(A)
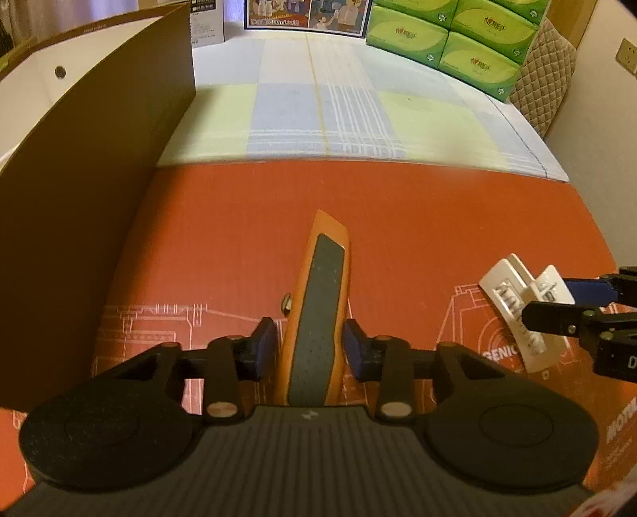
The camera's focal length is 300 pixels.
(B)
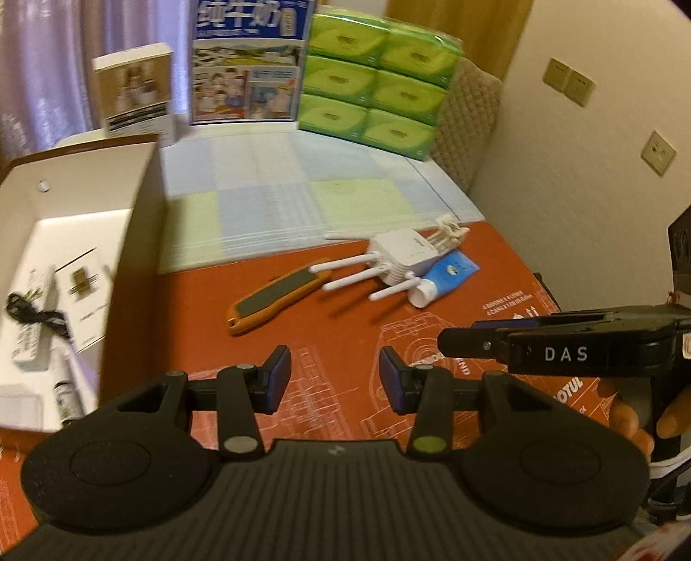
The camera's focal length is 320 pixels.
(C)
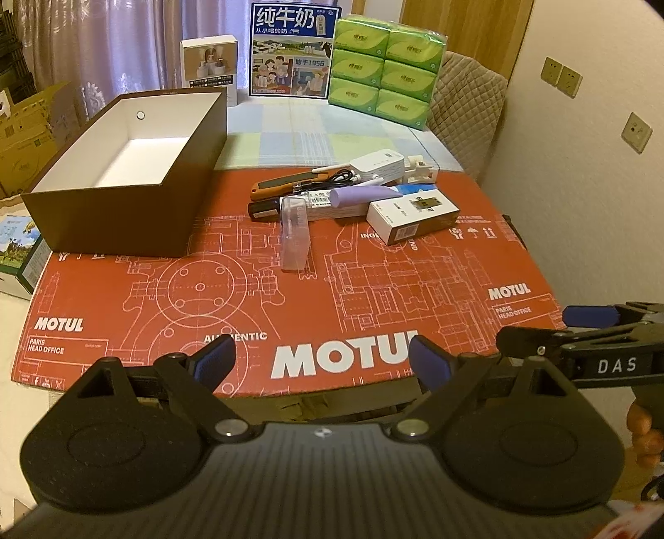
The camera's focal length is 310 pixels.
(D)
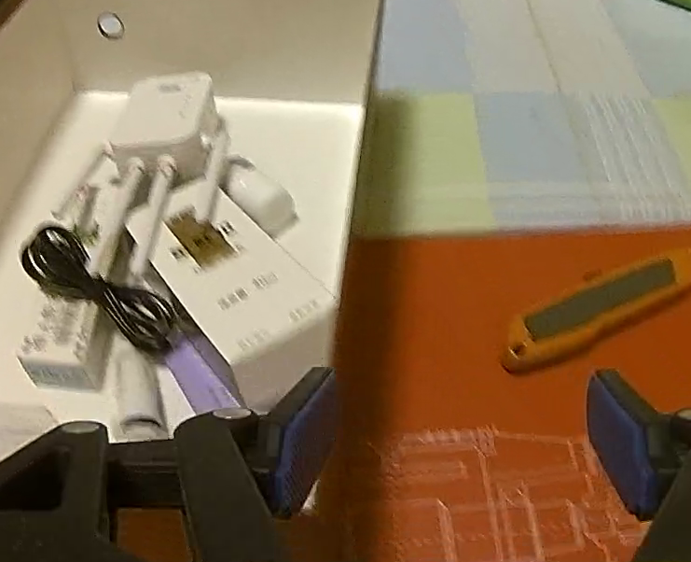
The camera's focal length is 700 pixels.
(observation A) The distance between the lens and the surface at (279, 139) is 261 mm.
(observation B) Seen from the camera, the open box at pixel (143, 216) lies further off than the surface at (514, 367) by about 143 mm.
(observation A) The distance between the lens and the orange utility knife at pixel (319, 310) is 155 mm.
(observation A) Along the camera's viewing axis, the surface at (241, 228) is 208 mm out.
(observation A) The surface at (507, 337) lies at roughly 180 mm from the camera.
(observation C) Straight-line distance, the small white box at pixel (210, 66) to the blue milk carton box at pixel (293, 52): 224 mm.
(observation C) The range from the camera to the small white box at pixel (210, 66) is 600 mm.
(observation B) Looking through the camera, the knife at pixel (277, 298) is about 334 mm away.
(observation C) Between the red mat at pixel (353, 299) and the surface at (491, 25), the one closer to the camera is the red mat at pixel (353, 299).
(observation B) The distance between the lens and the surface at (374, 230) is 456 mm.
